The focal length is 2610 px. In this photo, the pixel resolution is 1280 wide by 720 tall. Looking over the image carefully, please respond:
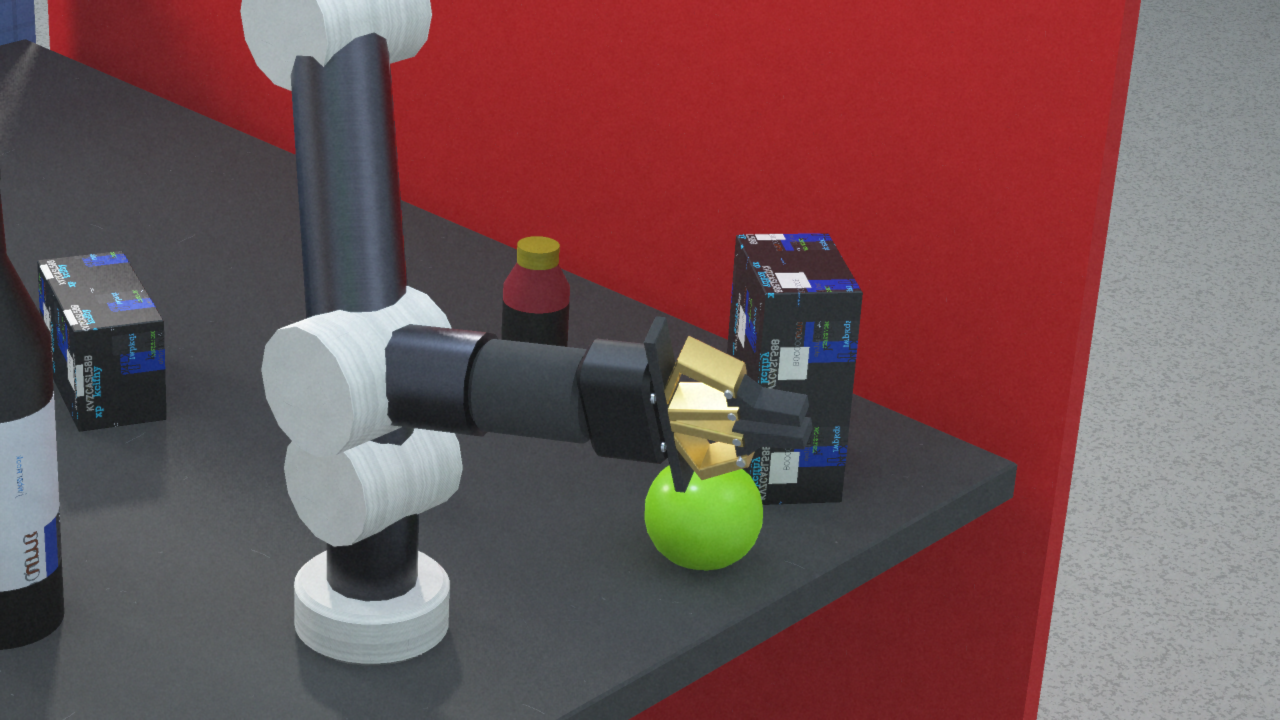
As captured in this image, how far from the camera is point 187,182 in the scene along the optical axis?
2.19m

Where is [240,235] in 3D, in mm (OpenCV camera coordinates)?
(-322, -100, 2101)

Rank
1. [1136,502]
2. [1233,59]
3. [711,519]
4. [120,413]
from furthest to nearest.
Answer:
1. [1233,59]
2. [1136,502]
3. [120,413]
4. [711,519]

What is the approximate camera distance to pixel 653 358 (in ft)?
4.19

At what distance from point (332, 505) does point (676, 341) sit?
51.3 centimetres

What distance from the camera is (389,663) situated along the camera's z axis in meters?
1.55

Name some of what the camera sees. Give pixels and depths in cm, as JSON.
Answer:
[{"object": "box", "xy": [103, 340], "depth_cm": 176.5}]

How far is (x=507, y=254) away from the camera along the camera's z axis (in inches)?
82.55

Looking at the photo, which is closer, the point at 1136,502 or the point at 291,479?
the point at 291,479

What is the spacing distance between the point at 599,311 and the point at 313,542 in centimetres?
41.2

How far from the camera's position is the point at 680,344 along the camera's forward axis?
6.445ft

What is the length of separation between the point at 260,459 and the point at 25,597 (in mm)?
267

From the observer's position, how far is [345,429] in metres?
1.33

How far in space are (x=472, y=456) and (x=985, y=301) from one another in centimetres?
38.1

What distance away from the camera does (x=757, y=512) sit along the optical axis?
1.65 metres

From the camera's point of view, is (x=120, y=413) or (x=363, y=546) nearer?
(x=363, y=546)

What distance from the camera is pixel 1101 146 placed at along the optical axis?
1746 mm

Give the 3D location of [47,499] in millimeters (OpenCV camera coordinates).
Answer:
(-345, 81, 1521)
